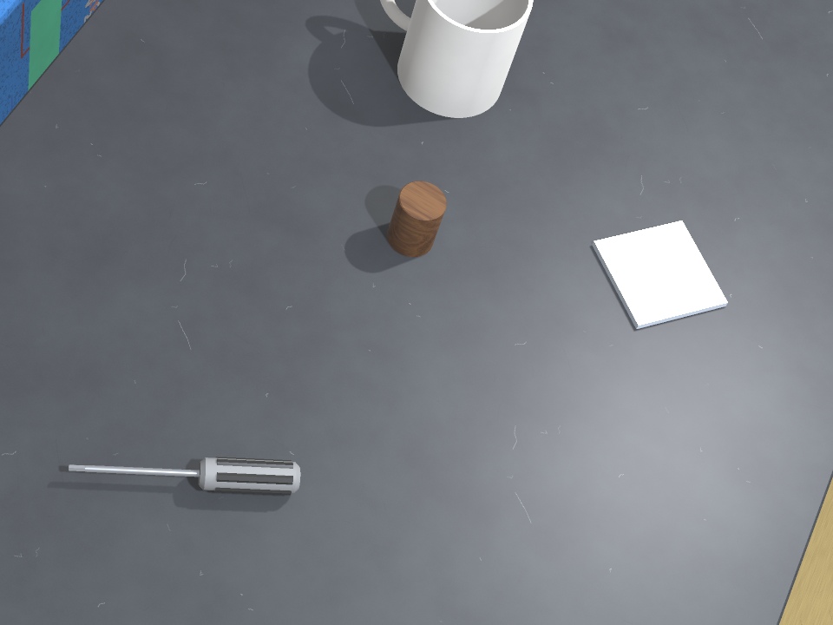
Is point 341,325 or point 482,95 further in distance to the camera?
point 482,95

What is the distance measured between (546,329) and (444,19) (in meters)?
0.23

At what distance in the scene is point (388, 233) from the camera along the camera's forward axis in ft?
4.17

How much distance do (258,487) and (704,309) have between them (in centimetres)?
36.0

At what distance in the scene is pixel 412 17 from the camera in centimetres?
131.4

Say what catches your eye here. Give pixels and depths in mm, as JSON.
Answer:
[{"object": "tile", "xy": [659, 274], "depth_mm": 1299}]

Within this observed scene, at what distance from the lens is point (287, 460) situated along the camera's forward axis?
1145 millimetres

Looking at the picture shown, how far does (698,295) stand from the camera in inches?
51.00

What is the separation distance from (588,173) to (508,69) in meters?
0.10

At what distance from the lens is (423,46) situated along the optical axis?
1.30 metres

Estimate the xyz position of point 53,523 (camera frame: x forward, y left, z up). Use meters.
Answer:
(1.105, 0.221, -0.129)

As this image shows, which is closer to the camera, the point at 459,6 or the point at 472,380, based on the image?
the point at 472,380

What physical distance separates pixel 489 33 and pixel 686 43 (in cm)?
23.3

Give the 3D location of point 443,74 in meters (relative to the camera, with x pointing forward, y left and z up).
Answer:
(1.310, -0.020, 0.172)

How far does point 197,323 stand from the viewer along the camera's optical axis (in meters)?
1.20

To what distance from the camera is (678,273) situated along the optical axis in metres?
1.30

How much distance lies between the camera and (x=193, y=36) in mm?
1339
